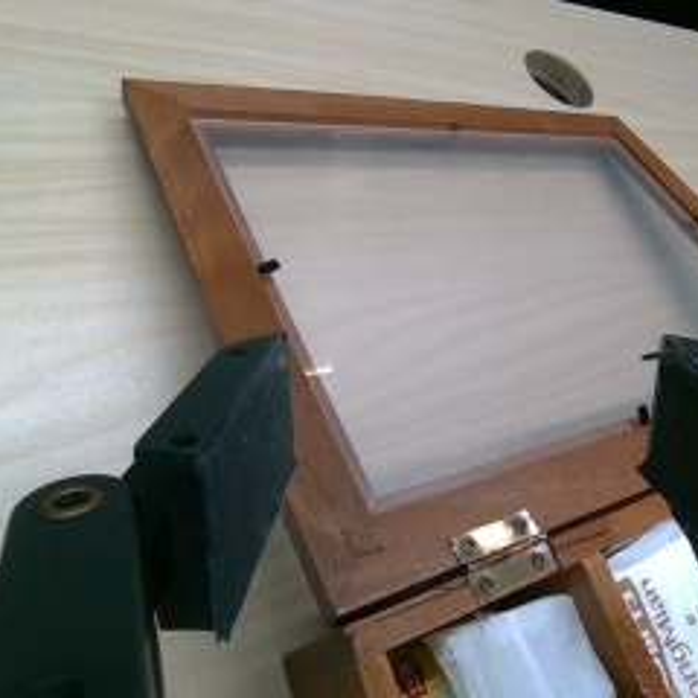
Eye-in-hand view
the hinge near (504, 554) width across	1.5cm
